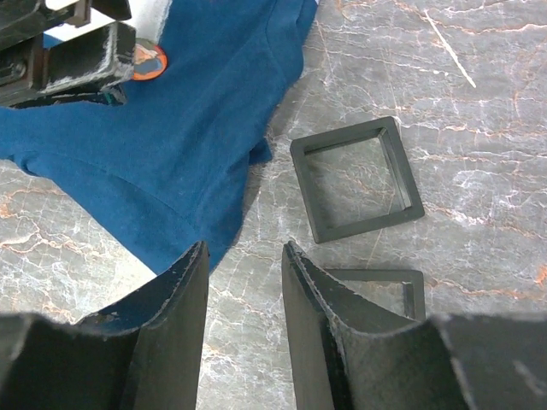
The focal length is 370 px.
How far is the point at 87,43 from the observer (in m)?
0.156

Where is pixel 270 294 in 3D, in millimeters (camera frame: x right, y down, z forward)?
(-2, 60, 251)

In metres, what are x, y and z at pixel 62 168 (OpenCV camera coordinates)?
(-0.152, -0.026, 0.256)

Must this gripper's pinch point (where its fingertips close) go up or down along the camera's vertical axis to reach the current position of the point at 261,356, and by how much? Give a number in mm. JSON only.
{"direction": "down", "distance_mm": 83}

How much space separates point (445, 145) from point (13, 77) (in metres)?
0.262

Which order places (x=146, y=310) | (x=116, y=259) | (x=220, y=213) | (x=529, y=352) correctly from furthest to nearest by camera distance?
(x=116, y=259) > (x=220, y=213) > (x=146, y=310) > (x=529, y=352)

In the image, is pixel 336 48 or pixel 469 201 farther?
pixel 336 48

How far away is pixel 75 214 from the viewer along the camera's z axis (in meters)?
0.268

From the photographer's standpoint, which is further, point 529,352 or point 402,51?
point 402,51

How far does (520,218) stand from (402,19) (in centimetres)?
16.3

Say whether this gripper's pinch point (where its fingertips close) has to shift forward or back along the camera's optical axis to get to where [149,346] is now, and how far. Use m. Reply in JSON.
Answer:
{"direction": "back", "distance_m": 0.091}

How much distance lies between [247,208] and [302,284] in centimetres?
16.7

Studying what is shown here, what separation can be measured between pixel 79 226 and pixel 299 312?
9.07 inches

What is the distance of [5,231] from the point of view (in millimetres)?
269

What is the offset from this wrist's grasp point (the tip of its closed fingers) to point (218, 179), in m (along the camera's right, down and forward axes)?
(-0.024, -0.034, 0.091)

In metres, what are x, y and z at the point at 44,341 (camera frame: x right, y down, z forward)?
(-0.022, 0.013, 0.034)

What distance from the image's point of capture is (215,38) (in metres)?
0.277

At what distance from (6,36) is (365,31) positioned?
0.758 feet

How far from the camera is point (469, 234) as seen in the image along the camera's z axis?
0.250 metres

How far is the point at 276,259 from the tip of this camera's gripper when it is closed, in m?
0.108

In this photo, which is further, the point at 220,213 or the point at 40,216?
the point at 40,216

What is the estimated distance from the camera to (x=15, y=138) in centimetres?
26.3

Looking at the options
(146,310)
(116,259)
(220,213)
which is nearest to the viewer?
(146,310)

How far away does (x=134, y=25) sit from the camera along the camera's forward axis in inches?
11.49

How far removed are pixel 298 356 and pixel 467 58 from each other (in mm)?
261

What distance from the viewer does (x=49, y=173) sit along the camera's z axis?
257 mm

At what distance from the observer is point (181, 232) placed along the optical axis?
251mm
